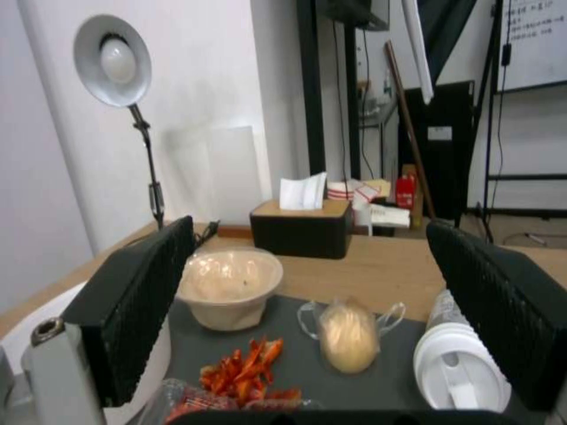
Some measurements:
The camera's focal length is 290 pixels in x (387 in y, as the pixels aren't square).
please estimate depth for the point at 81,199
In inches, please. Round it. 47 in.
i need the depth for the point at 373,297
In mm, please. 517 mm.
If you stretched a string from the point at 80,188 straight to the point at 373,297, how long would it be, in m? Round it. 1.20 m.
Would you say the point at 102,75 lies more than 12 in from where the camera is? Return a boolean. True
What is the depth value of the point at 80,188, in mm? 1164 mm.
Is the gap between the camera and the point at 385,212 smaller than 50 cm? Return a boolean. False
